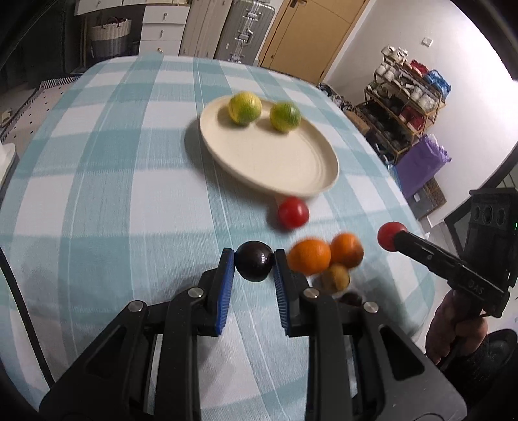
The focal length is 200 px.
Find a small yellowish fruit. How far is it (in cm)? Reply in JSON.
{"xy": [335, 278], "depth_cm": 17.9}
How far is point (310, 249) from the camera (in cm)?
17.2
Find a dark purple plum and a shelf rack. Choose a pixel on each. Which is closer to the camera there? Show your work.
Dark purple plum: pixel (253, 265), depth ≈ 12.5 cm
Shelf rack: pixel (407, 101), depth ≈ 123.8 cm
Comparison: 12.5 < 123.8
Closer to the camera: dark purple plum
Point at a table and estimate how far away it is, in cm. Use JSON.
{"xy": [113, 194], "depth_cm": 17.6}
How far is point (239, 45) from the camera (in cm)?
144.9
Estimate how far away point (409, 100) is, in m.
1.185
